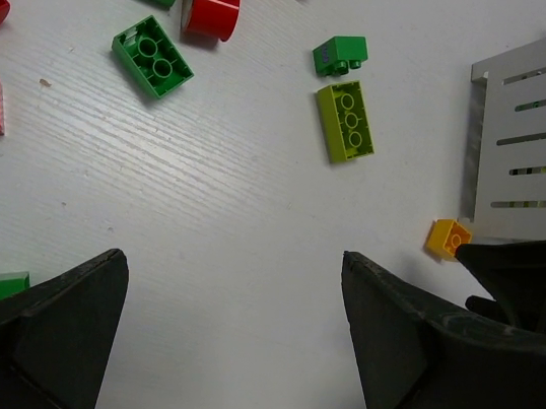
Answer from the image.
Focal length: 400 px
Q1. How much lateral travel brings the tool tip in line with the small green brick at pixel (341, 54) in centimeters? No need to be exact.
A1. Right 8cm.

Q2. What distance separates the small green brick at pixel (341, 54) from the camera in centimeters? No need to be exact.
A2. Roughly 32cm.

